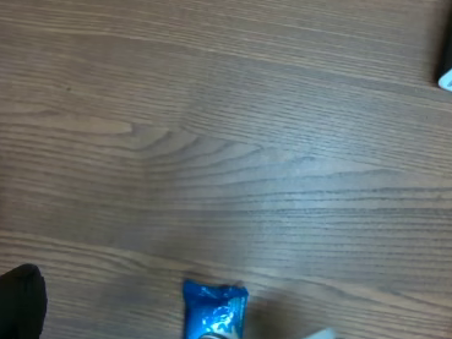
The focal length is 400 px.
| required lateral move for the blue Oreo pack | left |
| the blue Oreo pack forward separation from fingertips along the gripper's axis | 7.6 inches |
